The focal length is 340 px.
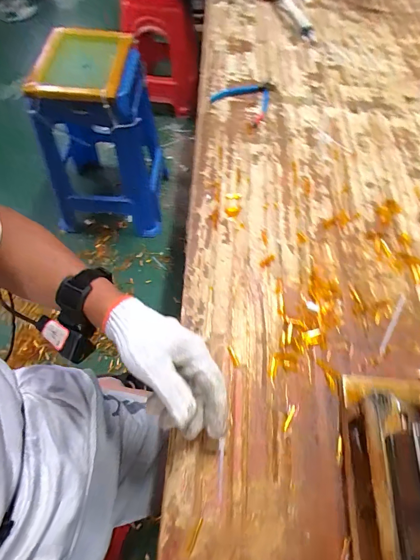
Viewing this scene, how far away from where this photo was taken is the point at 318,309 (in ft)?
1.473

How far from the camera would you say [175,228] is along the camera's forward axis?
1.372 m

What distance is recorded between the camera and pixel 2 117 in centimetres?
154.9

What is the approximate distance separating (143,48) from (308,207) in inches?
50.62

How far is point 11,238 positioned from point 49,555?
375 mm

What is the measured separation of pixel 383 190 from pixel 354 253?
0.496 feet

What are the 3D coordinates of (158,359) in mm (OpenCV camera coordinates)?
(-49, 76, 323)

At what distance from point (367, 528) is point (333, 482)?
4.4 cm

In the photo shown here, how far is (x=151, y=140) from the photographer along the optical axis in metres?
1.478

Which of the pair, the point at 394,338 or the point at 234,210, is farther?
the point at 234,210

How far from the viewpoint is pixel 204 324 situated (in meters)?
0.433

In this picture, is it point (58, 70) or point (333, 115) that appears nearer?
point (333, 115)

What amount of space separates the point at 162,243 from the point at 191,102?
74.8 cm

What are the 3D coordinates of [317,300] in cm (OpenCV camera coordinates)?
(14.5, 2.8, 45.5)

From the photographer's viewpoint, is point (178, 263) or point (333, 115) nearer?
point (333, 115)

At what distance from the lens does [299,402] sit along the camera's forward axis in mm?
386

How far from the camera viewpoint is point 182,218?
4.598 feet

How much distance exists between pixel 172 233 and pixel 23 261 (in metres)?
1.009

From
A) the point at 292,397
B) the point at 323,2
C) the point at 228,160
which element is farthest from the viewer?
the point at 323,2

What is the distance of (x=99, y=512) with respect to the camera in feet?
1.563

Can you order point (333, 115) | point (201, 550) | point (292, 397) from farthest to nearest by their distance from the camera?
point (333, 115), point (292, 397), point (201, 550)

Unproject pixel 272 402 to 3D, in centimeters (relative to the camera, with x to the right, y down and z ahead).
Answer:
(7.2, 14.0, 38.7)

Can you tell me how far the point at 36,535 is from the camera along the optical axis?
40.0 centimetres
